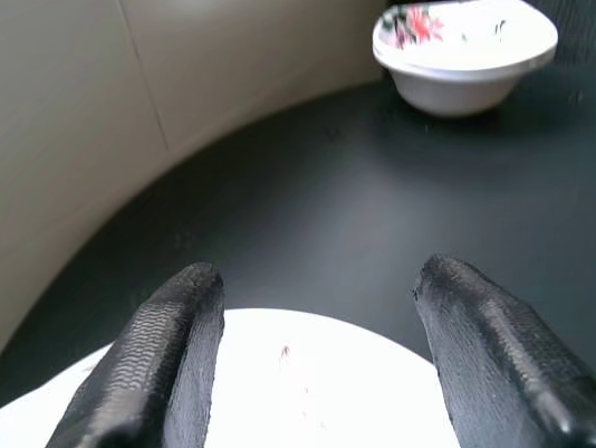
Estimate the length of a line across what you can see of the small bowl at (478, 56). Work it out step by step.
Real span ≈ 12.0 cm
Endpoints: (379, 64), (555, 50)
Span in pixels = sqrt((555 - 379)^2 + (64 - 50)^2) = 177 px
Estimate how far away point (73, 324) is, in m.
0.259
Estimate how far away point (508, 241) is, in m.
0.251
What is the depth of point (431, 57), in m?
0.383
